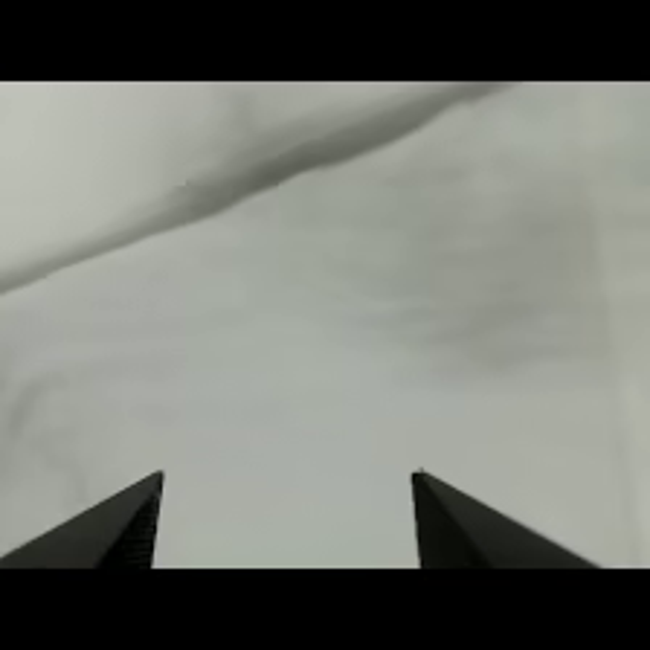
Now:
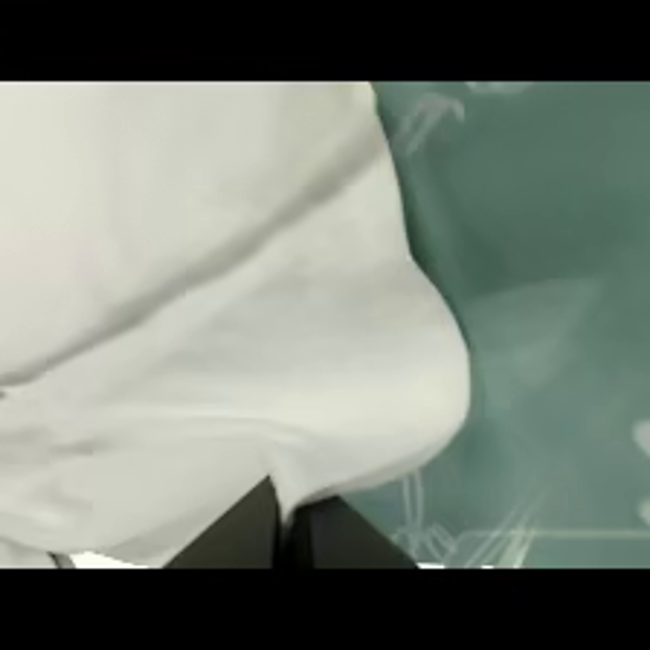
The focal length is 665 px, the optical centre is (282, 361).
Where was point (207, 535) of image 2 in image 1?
on the gripper
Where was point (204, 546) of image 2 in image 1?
on the gripper
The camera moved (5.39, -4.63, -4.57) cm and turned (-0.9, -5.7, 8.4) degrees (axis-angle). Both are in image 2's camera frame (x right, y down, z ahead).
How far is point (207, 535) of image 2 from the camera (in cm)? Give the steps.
Match in image 1: it moves with the camera, so can't triangulate
Depth ≈ 14.7 cm
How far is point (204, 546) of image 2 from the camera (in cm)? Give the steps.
Match in image 1: it moves with the camera, so can't triangulate
Depth ≈ 14.0 cm
